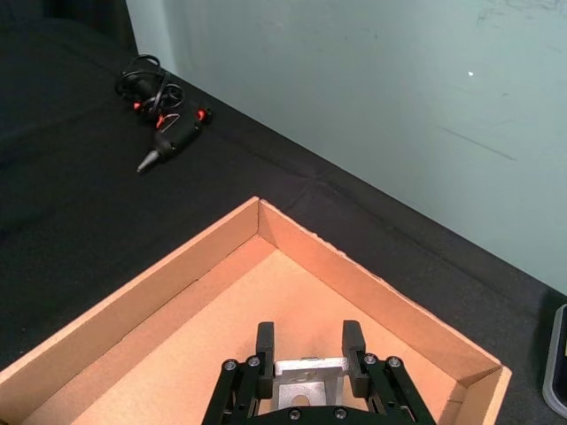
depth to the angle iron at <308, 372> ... 15.0 cm
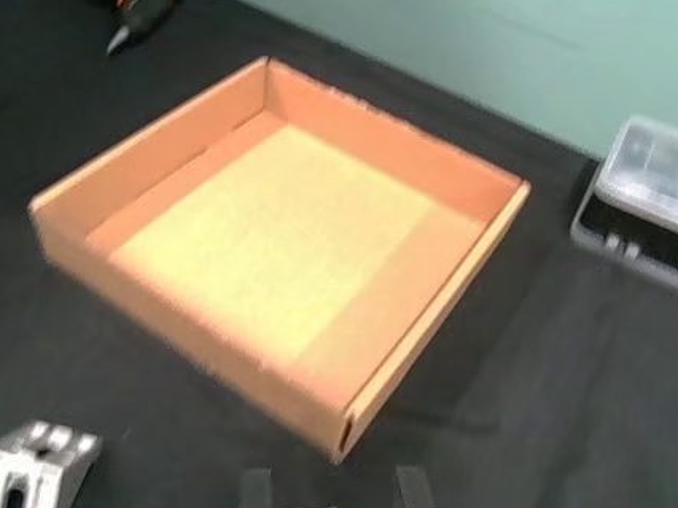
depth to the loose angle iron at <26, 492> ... 23.0 cm
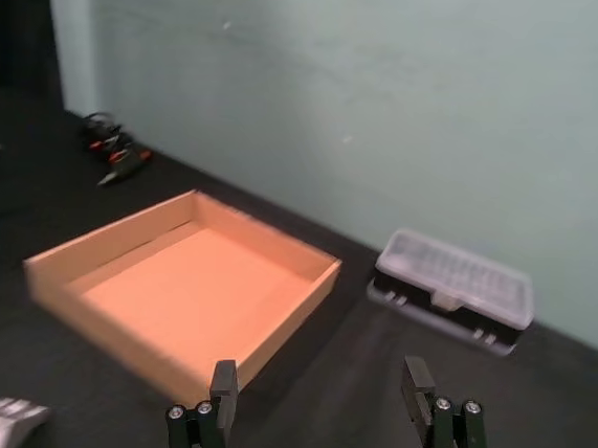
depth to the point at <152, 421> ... 27.9 cm
